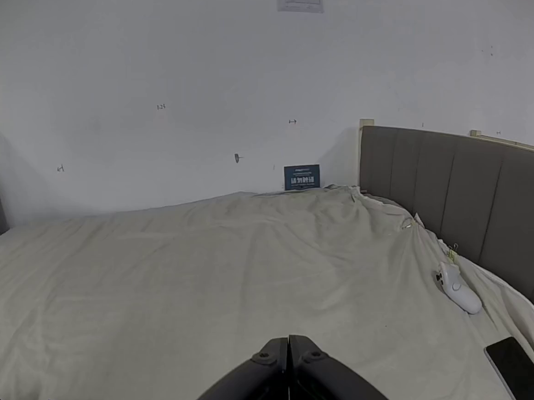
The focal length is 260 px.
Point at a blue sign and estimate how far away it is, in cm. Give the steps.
Pixel: (297, 177)
Edge pixels: (284, 178), (319, 176)
Size in the image = √((319 − 284)² + (178 − 176)²) = 35 px
Real size ≈ 17.3 cm
Distance from the camera = focal length × real size / size in the image = 260 × 17.3 / 35 = 128.5 cm
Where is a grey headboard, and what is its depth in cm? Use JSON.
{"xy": [518, 197], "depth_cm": 38.1}
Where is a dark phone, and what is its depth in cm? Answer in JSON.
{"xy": [505, 358], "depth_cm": 29.4}
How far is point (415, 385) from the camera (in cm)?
30.0
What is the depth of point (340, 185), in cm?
131.2
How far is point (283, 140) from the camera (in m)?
1.183
